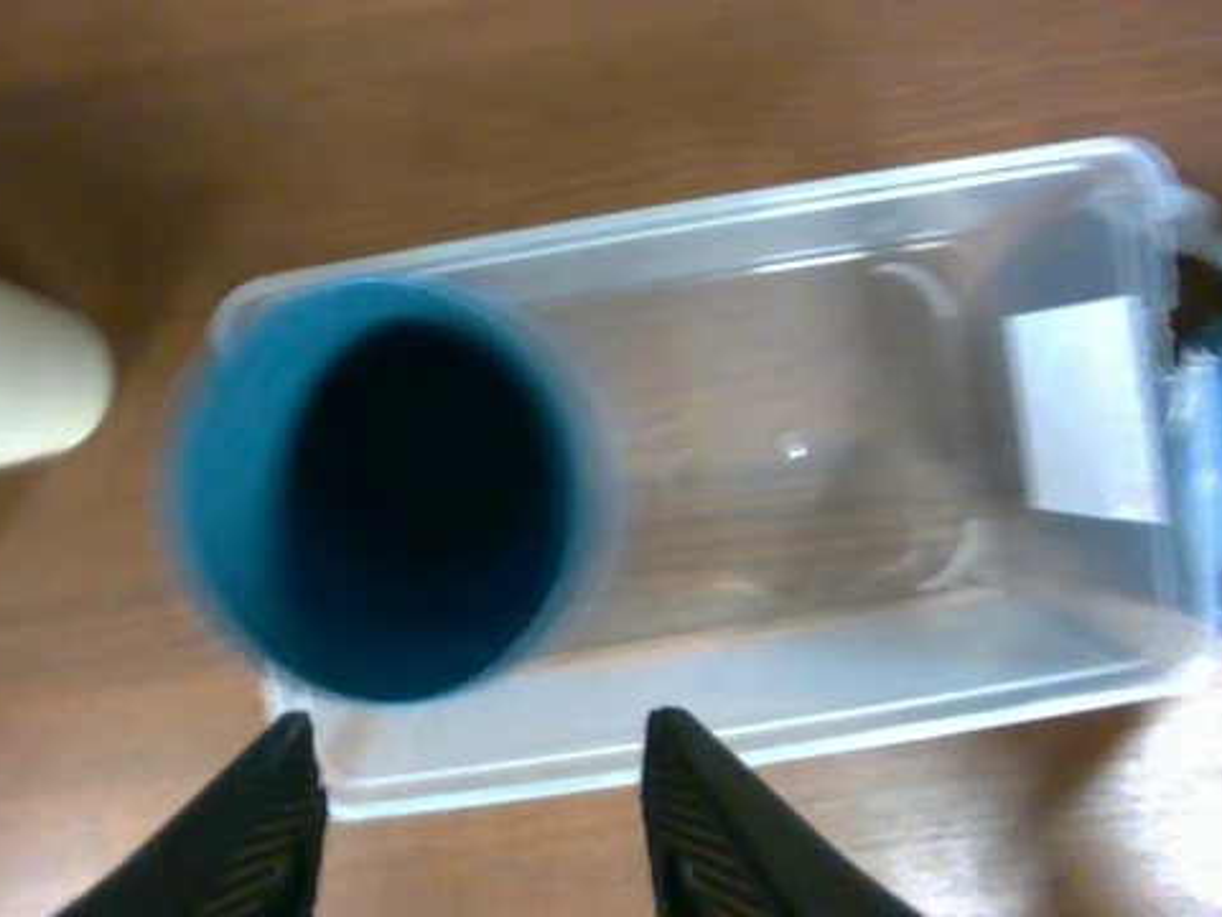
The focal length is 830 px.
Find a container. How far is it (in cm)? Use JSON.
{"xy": [922, 564], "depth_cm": 36.9}
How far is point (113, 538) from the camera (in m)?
0.375
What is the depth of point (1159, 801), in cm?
37.4
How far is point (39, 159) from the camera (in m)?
0.367
